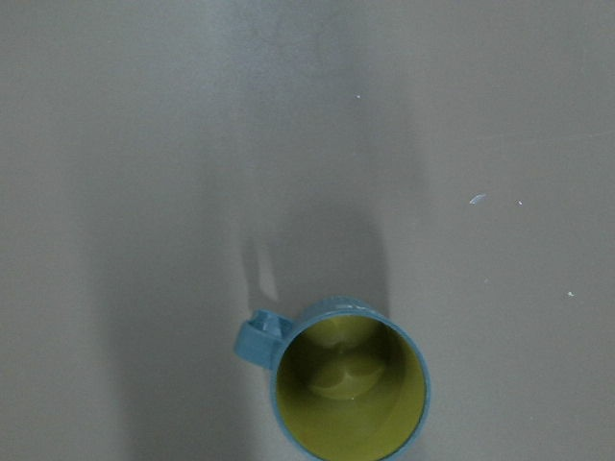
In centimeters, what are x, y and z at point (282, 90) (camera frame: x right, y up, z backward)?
(-2.0, 10.4, -33.4)

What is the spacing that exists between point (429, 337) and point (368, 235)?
0.09m

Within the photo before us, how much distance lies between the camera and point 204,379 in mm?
325

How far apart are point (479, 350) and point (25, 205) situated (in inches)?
13.90

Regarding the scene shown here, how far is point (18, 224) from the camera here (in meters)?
0.33

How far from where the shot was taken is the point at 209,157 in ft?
1.09

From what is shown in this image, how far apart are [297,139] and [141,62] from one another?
0.13 meters

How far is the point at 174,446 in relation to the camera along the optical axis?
1.059 feet

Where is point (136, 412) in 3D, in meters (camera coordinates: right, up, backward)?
(-0.125, -0.134, -0.324)

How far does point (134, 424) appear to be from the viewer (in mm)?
324

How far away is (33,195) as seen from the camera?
33.1 cm

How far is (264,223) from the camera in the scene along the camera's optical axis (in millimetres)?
330

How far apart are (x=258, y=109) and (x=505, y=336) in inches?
9.81

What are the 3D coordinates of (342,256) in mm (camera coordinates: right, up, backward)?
(25, -21, -329)

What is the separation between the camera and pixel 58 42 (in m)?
0.34

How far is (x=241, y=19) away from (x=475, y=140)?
198 mm

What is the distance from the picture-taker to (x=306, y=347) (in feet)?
1.07

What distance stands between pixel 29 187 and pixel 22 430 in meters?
0.18
